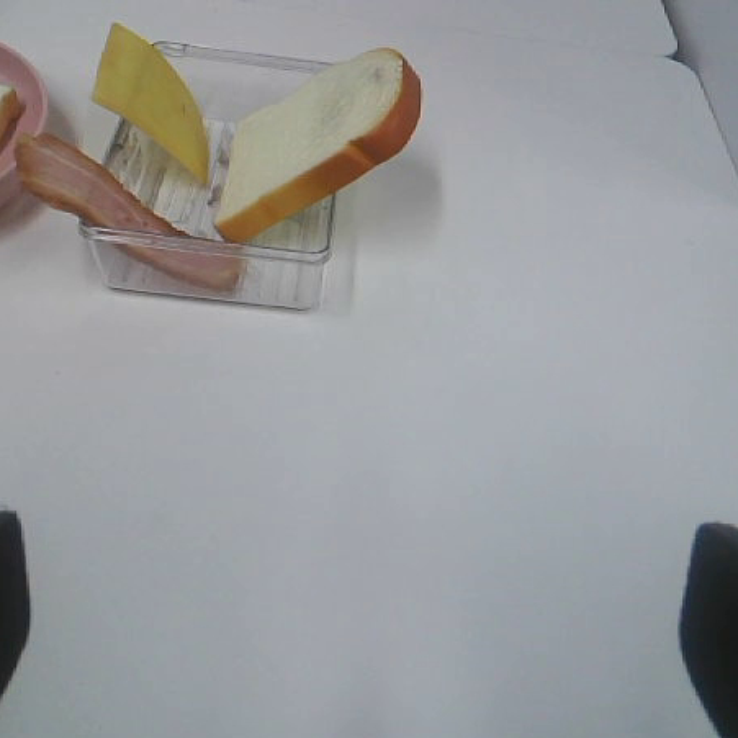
### After a horizontal flip of the picture, which one should I tell a viewer is the leftmost, the crust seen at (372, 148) or the yellow cheese slice seen at (139, 85)?
a) the crust
b) the yellow cheese slice
a)

### If this photo were printed on thin paper and held up to a light, would the yellow cheese slice seen at (139, 85) look to the right or left of the crust when seen from the back?
a) left
b) right
b)

